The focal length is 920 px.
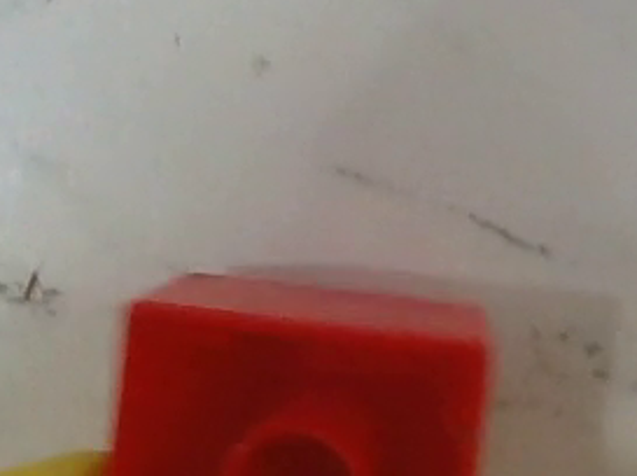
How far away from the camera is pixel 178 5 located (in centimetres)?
10.2

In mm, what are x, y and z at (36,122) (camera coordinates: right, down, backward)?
(-30, -13, -105)

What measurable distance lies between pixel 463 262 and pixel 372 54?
2.5cm

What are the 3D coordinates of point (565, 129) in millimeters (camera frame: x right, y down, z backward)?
(27, -12, -97)

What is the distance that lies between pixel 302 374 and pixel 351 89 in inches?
1.29

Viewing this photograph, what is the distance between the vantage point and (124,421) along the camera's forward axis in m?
0.087

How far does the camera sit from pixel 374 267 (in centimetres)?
10.2

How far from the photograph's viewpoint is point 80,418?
10.8 cm

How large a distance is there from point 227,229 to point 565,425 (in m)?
0.043

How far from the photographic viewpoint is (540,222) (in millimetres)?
99

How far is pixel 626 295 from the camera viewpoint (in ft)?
0.322

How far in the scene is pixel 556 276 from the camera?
99mm

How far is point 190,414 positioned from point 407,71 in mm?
42

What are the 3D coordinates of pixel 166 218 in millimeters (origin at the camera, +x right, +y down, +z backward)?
(-16, -2, -104)

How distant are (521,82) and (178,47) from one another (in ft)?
0.123

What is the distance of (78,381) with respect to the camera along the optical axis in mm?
108

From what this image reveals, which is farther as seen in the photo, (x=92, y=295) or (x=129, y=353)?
(x=92, y=295)

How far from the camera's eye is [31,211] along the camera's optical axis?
107 millimetres

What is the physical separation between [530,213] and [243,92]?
0.112 feet
